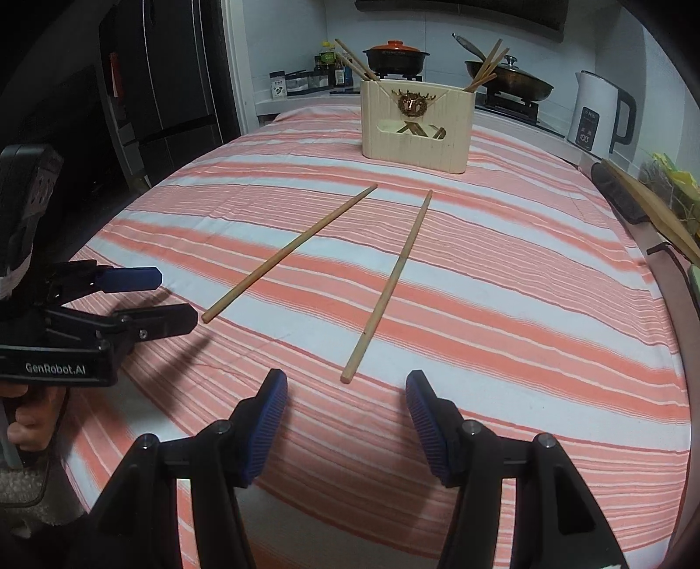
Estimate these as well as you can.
distance camera the surface at column 347, row 305
I need it in mm.
The camera is 180 millimeters from the surface at column 347, row 305.
Check which of the surface at column 253, row 144 and the surface at column 302, row 419 is farther from the camera.
The surface at column 253, row 144 is more distant.
please estimate depth for the surface at column 377, row 352
I need it in mm.
It's 155 millimeters away.
Tell me how far into the scene the surface at column 361, row 491 sits, measured from the camera. I need it in mm.
Roughly 104 millimeters.
What's the distance to the surface at column 252, row 525 from the camera position? I need it in mm.
It's roughly 91 millimeters from the lens.
Is the surface at column 402, row 302 in excess of 79 millimeters from the lens?
Yes
